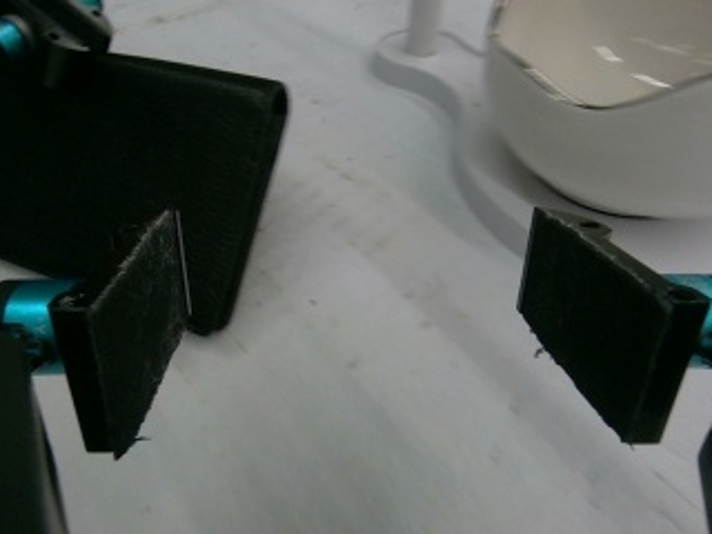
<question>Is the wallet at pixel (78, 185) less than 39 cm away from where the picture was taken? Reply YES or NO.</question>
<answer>YES</answer>
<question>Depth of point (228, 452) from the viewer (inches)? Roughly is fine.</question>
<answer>That's 6 in.</answer>
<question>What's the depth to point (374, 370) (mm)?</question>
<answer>Depth: 174 mm.</answer>
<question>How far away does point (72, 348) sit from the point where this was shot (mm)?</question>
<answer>The camera is 68 mm from point (72, 348).</answer>
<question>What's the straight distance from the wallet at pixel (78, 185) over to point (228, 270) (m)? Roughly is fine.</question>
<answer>Roughly 0.07 m in a straight line.</answer>
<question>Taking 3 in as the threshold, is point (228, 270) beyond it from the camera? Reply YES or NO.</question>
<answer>YES</answer>
